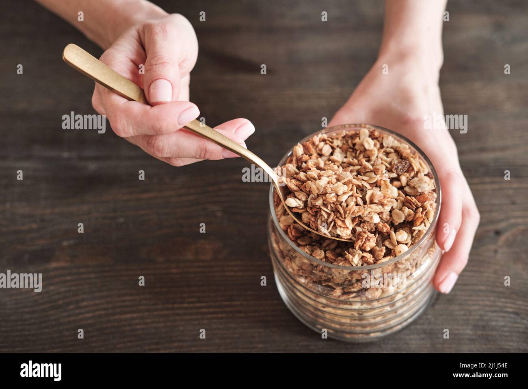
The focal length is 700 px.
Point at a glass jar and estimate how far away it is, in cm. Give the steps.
Location: (378, 280)
Edge pixels: (279, 291), (438, 259)
Apparent size = sqrt((438 - 279)^2 + (291 - 259)^2) = 162 px
Physical size: about 10.0 cm
Distance from the camera = focal length * physical size / apparent size = 700 * 10.0 / 162 = 43.2 cm
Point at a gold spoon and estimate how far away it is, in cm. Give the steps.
Location: (193, 126)
Edge pixels: (64, 47), (351, 240)
Apparent size = sqrt((351 - 64)^2 + (240 - 47)^2) = 346 px
Physical size: about 20.0 cm
Distance from the camera = focal length * physical size / apparent size = 700 * 20.0 / 346 = 40.5 cm
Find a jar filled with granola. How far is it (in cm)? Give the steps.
Location: (364, 215)
Edge pixels: (353, 340), (359, 124)
Apparent size = sqrt((359 - 353)^2 + (340 - 124)^2) = 216 px
Physical size: about 12.9 cm
Distance from the camera = focal length * physical size / apparent size = 700 * 12.9 / 216 = 41.8 cm
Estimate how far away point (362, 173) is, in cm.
42.6
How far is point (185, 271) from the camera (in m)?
0.507
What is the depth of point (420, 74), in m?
0.511
